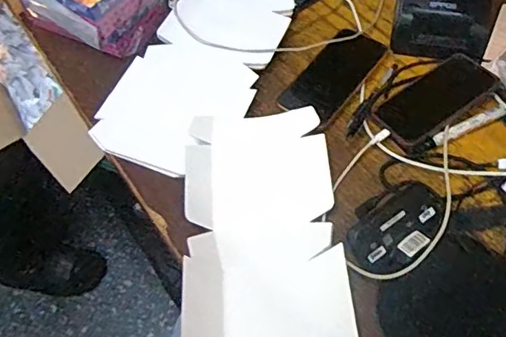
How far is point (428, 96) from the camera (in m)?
0.671
